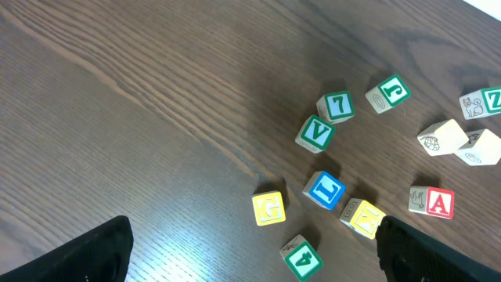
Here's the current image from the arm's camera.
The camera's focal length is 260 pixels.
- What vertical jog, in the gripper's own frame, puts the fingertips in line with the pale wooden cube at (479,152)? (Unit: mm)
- You'd move 62 mm down.
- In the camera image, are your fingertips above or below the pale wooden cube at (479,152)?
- The fingertips appear below the pale wooden cube at (479,152) in the camera image.
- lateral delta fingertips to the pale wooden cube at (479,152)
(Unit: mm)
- Approximately 253 mm right.
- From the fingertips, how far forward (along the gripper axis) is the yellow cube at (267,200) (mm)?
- Estimated 138 mm.
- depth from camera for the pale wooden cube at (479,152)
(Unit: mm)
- It's about 280 mm away.
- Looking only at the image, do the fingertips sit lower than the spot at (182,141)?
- Yes.
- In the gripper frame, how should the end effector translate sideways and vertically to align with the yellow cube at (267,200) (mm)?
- Shift 16 mm right and 98 mm down.
